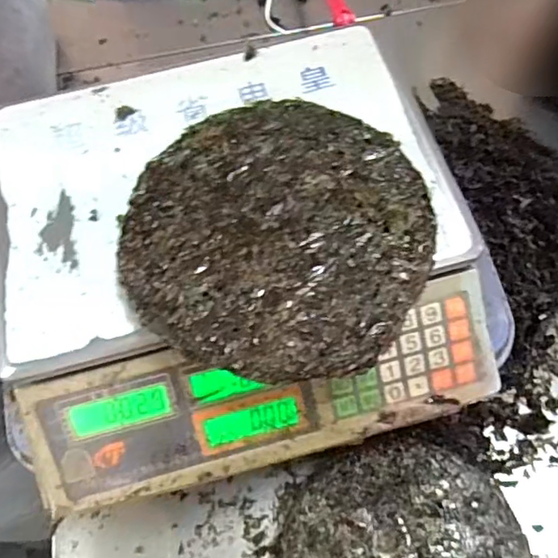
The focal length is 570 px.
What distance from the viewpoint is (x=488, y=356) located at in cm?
41.0

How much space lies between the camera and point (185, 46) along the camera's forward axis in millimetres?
887

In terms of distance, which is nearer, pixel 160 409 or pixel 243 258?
pixel 243 258

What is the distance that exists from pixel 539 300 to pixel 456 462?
0.745ft

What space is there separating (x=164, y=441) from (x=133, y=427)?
0.91 inches

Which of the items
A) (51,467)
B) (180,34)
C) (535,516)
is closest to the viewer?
(51,467)

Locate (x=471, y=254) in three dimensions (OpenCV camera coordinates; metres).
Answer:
(0.130, -0.017, 0.382)

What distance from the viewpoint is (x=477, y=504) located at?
19.23 inches

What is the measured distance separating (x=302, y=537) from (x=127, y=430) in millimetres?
197

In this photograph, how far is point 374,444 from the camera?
1.705 ft

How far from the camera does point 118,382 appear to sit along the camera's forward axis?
1.245 feet

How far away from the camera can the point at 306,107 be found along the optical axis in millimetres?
404

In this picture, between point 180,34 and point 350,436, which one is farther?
point 180,34

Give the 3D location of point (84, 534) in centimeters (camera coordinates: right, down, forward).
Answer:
(-18.9, 24.9, 55.1)

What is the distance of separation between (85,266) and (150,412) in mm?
109

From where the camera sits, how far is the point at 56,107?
44.9 centimetres

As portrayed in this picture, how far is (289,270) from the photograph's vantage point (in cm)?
34.7

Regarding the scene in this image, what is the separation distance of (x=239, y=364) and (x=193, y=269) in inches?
2.77

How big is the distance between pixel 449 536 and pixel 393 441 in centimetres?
8.8

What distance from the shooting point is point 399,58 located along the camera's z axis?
901 millimetres

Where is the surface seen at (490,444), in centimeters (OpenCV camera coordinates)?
(21.3, 16.7, 57.0)

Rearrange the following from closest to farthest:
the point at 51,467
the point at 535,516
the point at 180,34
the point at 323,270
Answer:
1. the point at 323,270
2. the point at 51,467
3. the point at 535,516
4. the point at 180,34
